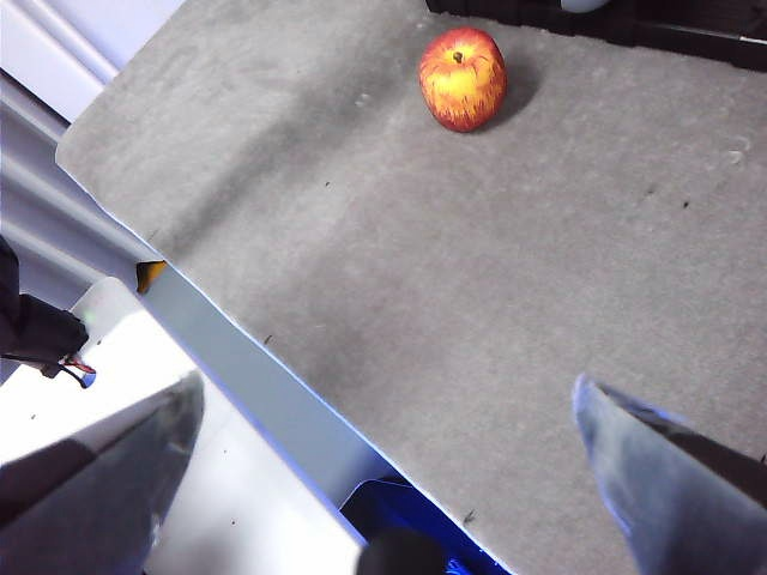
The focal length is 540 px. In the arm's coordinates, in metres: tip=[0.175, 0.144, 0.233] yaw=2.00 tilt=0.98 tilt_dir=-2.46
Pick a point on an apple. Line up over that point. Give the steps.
Apple: at (461, 74)
Going straight down, the gripper lands at: (526, 526)
Error right in the image ≈ 0.002 m
Error up in the image ≈ 0.306 m
Image right, in the arm's axes = (cos(yaw), sin(yaw)) = (cos(2.00), sin(2.00)) = (-0.416, 0.909)
Image up, in the arm's axes = (-sin(yaw), cos(yaw)) = (-0.909, -0.416)
Move = error right × image right + error up × image up = 0.002 × (-0.416, 0.909) + 0.306 × (-0.909, -0.416) = (-0.279, -0.125) m
Target = tip + move = (0.175, 0.144) + (-0.279, -0.125) = (-0.104, 0.019) m
Length of the move = √((-0.279)² + (-0.125)²) = 0.306 m
Lined up before the move (within 0.02 m)? 0.306 ≥ 0.02, so no
